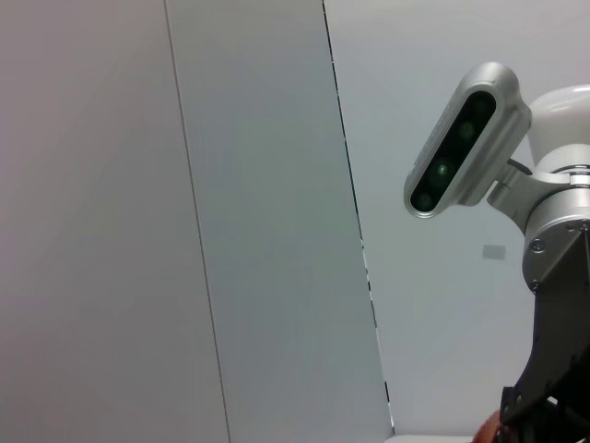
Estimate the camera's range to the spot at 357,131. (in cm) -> 85.8 cm
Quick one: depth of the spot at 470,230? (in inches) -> 31.4 in
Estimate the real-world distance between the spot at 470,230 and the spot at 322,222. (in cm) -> 21.3 cm
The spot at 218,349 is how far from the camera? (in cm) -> 54.6 cm
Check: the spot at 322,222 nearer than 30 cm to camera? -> no
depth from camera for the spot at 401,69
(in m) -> 0.819 m
